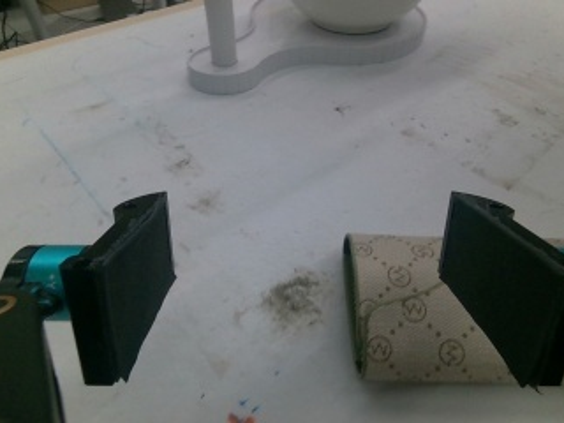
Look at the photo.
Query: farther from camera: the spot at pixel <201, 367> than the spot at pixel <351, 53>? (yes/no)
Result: no
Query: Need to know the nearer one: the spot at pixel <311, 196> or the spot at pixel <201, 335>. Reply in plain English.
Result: The spot at pixel <201, 335>, I think.
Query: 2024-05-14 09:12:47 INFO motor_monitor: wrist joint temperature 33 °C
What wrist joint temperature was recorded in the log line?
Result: The log recorded a wrist joint temperature of 33 °C.
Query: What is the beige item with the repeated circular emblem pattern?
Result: A patterned pouch or case
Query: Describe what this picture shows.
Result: Two black gripper fingers reach over a smudged white tabletop with a beige patterned pouch on the right and a white stand with a rounded base in the background.
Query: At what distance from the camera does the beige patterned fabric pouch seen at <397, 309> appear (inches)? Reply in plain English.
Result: Around 5.2 inches.
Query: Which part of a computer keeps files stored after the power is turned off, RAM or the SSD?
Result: The SSD
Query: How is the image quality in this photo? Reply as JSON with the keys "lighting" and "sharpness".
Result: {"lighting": "dim and even", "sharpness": "slightly soft"}
